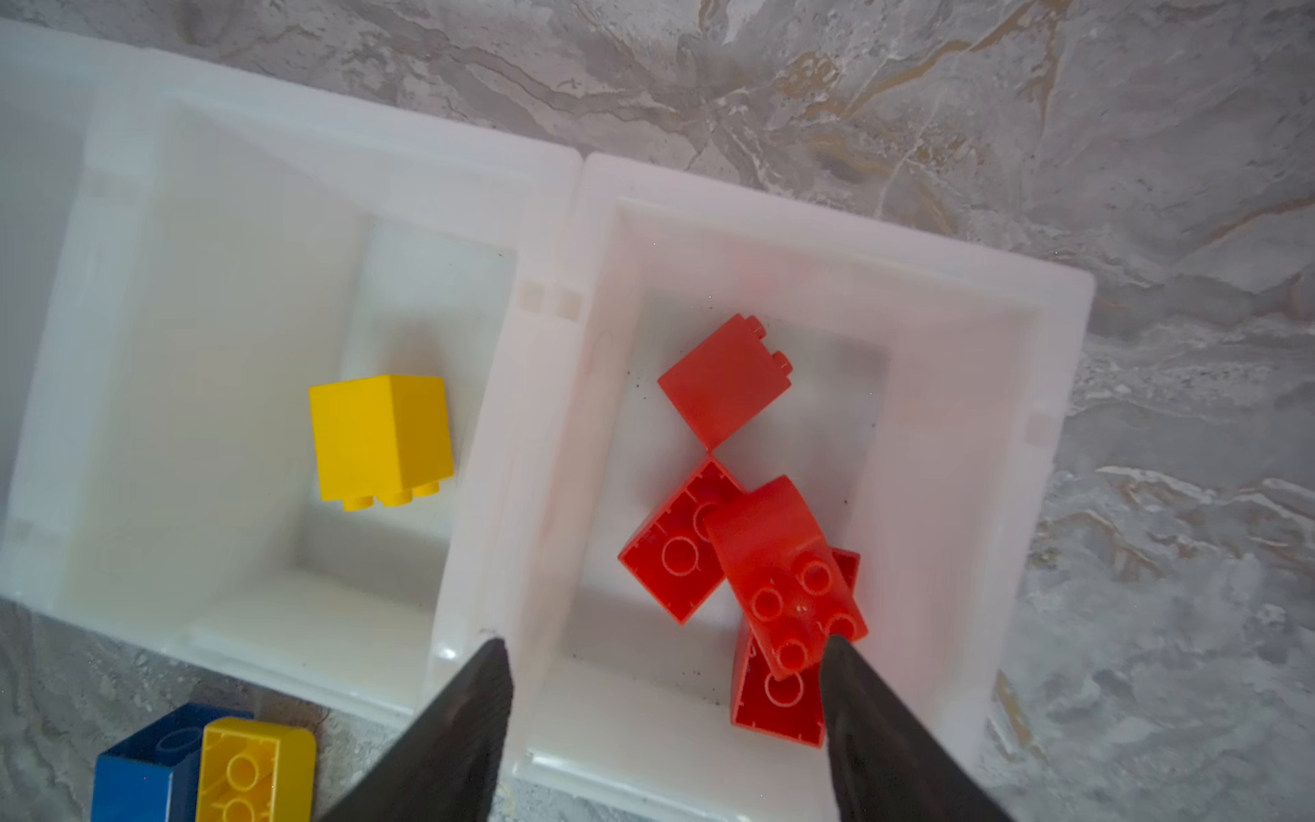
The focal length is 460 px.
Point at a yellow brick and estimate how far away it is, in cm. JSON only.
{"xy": [381, 436], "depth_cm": 15.9}
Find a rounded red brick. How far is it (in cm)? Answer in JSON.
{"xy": [779, 563], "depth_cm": 14.1}
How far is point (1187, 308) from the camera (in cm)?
17.5
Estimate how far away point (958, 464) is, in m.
0.119
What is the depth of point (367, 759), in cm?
19.9
